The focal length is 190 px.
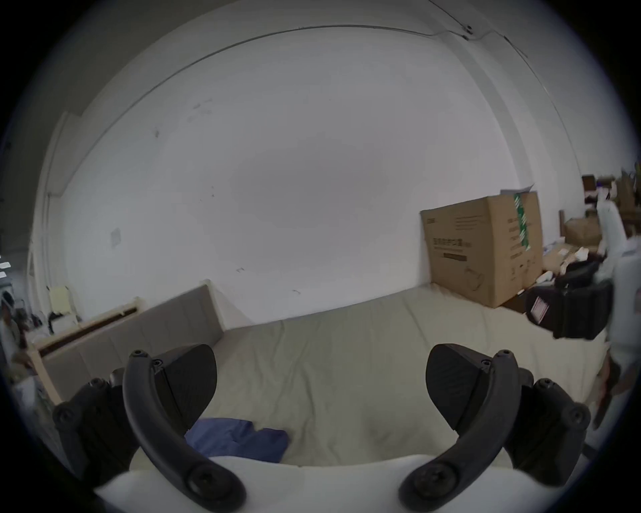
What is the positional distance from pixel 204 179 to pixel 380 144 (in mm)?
1232

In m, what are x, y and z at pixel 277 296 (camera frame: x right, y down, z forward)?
(-0.276, 0.250, 1.183)

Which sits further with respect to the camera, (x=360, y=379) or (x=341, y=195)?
(x=341, y=195)

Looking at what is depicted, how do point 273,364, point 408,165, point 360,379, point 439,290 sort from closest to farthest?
point 360,379 → point 273,364 → point 439,290 → point 408,165

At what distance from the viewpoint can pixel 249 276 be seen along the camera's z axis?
1166mm

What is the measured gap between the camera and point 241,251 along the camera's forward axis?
1.150 meters

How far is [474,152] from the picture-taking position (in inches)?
43.42

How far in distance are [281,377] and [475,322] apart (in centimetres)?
79.3

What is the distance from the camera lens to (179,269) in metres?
1.144

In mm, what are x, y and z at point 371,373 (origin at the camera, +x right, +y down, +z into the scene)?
(165, 375, 528)

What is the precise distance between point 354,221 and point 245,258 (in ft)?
2.379

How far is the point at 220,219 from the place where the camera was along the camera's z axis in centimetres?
112.6

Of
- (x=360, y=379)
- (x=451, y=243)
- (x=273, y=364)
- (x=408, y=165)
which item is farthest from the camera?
(x=408, y=165)

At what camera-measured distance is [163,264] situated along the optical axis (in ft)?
3.724

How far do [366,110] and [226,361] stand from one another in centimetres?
176.8

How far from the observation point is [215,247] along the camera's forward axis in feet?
3.748

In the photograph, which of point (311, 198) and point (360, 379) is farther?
point (311, 198)

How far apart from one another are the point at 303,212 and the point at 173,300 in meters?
0.896

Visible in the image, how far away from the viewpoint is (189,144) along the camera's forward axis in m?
1.057

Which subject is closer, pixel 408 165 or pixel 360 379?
pixel 360 379

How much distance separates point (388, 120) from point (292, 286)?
4.416 ft

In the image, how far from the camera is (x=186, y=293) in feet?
2.942

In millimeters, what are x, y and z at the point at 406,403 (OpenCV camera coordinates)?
(222, 379, 364)
